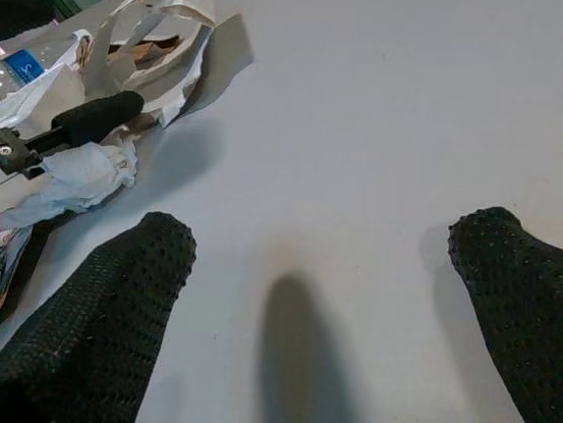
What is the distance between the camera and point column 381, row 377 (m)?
It's 0.098 m away.
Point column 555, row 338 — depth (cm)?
Around 6.4 cm.
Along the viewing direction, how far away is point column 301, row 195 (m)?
The depth is 0.153 m.
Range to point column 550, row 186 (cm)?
Around 11.0 cm.
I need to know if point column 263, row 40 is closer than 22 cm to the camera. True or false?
false
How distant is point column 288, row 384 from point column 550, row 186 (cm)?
8.9 cm
